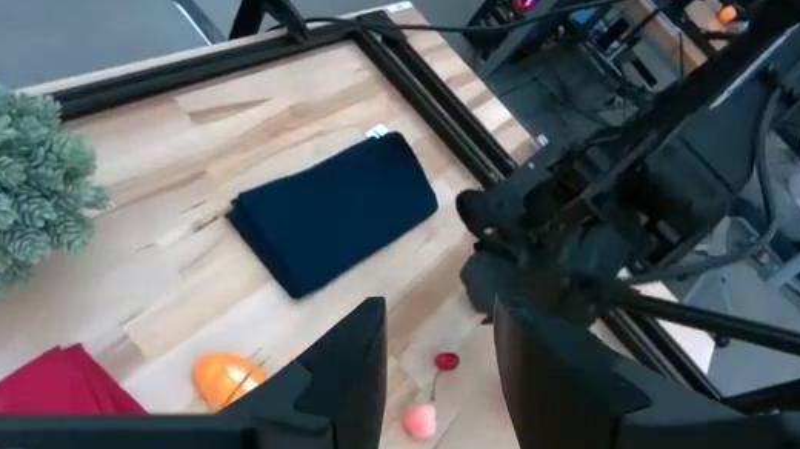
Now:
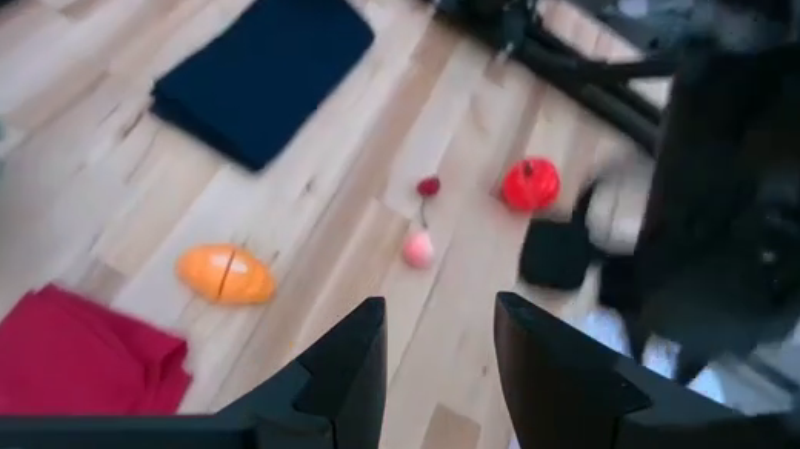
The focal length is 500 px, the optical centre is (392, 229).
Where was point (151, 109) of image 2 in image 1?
[227, 215]
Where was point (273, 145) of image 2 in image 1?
[318, 279]
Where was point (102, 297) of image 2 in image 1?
[117, 372]
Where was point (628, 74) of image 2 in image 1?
[656, 312]
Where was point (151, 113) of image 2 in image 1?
[226, 218]
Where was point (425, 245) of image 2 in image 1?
[428, 416]
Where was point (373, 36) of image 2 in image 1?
[435, 207]
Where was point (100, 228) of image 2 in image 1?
[142, 306]
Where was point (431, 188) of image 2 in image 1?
[448, 363]
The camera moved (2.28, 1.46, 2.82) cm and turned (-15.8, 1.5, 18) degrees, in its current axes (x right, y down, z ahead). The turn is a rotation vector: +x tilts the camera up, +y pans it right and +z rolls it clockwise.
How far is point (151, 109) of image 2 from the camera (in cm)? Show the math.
Same point in image 1: (227, 215)
Lens distortion: small
With the camera's turn undone = (227, 215) rotated by (15.8, -1.5, -18) degrees = (189, 131)
Shift in x = 189 - 151 = 38 px
Pixels from centre = 189 - 392 = -203 px
Depth = (focal length × move right - pixels from centre × move ahead) / shift = (500 × 2.28 - (-203) × 2.82) / 38 = (1140 - (-572.46)) / 38 = 1712.46 / 38 = 45.1 cm
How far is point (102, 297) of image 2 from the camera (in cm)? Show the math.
Same point in image 1: (117, 372)
Lens distortion: small
With the camera's turn undone = (117, 372) rotated by (15.8, -1.5, -18) degrees = (151, 309)
Shift in x = 151 - 102 = 49 px
Pixels from centre = 151 - 392 = -241 px
Depth = (focal length × move right - pixels from centre × move ahead) / shift = (500 × 2.28 - (-241) × 2.82) / 49 = (1140 - (-679.62)) / 49 = 1819.62 / 49 = 37.1 cm
